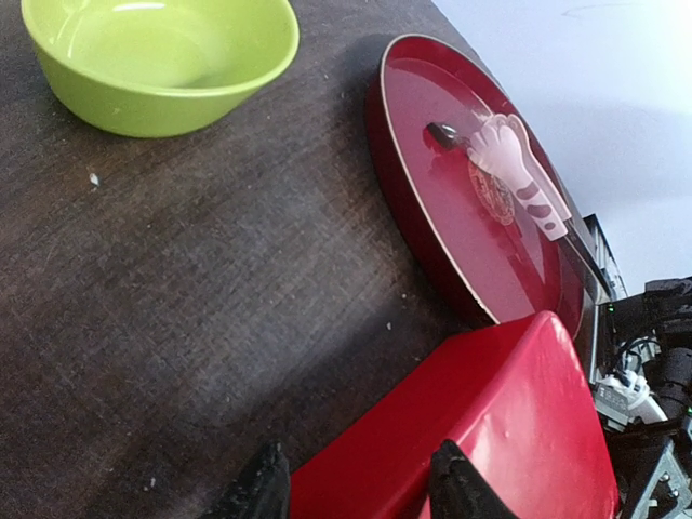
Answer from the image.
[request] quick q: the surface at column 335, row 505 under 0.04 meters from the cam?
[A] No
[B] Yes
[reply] [A] No
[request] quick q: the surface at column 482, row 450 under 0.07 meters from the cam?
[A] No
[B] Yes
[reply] [A] No
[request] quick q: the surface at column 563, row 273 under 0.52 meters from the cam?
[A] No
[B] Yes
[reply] [B] Yes
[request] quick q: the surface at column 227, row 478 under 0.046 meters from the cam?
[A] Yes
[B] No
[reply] [B] No
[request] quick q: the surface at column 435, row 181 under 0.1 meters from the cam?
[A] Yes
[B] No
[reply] [B] No
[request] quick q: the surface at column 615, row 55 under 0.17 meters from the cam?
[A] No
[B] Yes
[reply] [A] No
